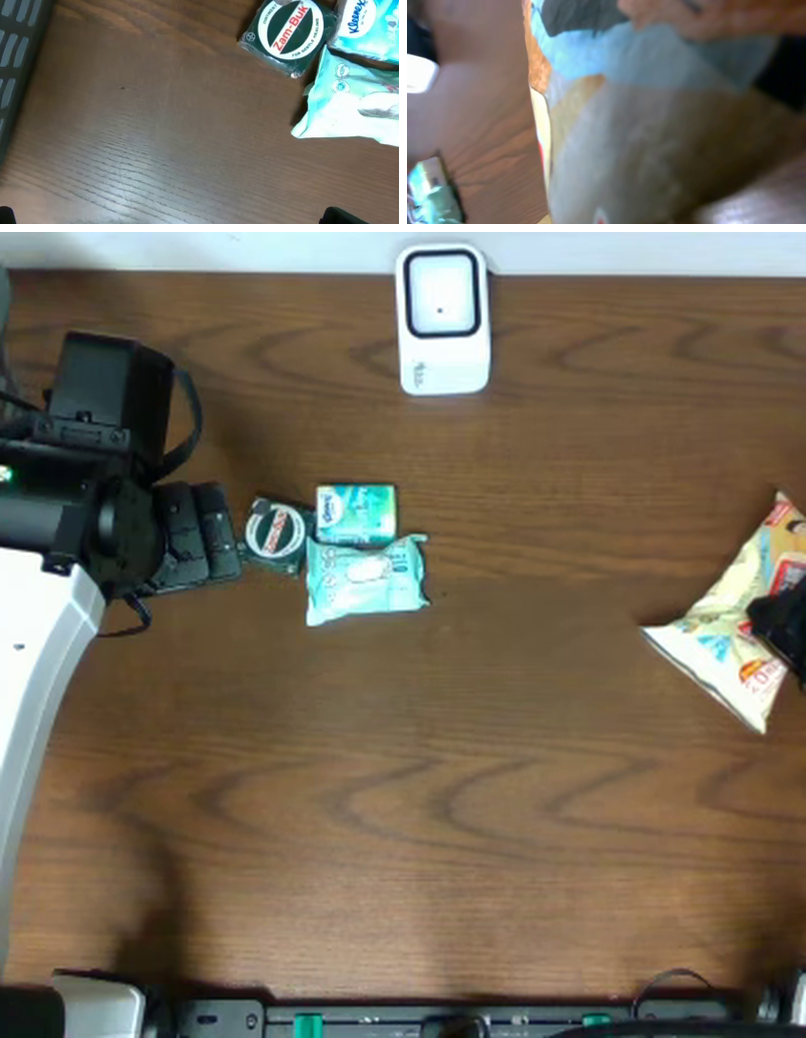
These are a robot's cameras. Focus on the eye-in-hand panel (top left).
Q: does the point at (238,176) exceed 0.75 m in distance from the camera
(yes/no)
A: no
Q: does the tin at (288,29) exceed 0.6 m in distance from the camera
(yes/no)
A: no
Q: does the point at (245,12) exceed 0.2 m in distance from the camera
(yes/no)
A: yes
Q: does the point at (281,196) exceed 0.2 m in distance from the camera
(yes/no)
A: yes
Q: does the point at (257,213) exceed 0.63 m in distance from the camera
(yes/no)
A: no
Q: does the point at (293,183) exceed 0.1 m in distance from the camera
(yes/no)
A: yes
